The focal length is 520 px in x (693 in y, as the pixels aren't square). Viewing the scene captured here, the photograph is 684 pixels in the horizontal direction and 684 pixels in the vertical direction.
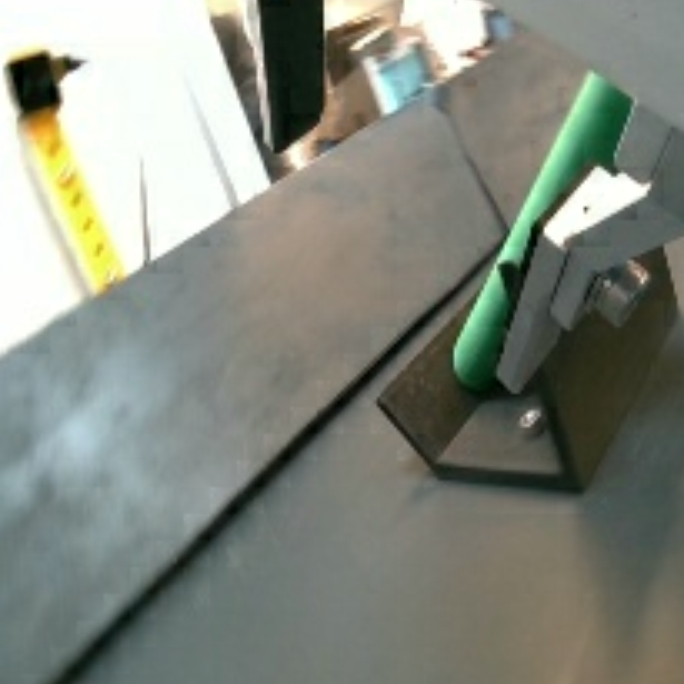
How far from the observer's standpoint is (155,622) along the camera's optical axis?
0.30m

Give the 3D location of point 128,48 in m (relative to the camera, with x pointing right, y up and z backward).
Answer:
(-0.230, 0.238, -0.563)

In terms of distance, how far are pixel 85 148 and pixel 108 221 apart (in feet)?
0.20

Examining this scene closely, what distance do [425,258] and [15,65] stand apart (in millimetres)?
380

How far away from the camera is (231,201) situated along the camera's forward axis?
60.9 cm

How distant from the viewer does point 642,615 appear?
149 millimetres

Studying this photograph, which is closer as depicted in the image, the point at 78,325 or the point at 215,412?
the point at 215,412

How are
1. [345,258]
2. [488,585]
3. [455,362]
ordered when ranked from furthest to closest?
[345,258], [455,362], [488,585]

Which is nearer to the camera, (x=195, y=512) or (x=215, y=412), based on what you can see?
(x=195, y=512)

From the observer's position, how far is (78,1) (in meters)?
0.54

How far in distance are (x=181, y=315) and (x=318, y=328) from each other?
4.49 inches

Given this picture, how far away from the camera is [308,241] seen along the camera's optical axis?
1.659 feet

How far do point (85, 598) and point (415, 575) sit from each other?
0.696ft

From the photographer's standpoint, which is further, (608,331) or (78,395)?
(78,395)

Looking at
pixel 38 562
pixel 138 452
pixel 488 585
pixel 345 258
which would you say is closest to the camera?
pixel 488 585

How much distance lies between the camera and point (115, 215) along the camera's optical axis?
55.5 centimetres

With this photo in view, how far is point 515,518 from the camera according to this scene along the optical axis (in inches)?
8.24

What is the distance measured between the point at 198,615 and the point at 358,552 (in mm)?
98

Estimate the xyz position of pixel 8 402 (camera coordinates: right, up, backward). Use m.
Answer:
(-0.239, -0.032, -0.381)

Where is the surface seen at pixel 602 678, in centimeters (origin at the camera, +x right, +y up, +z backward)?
(7.1, -6.9, -14.1)

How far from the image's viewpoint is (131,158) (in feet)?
1.85

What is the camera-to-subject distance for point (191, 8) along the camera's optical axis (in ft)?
1.89

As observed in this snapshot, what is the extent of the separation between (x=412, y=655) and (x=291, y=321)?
0.29 metres
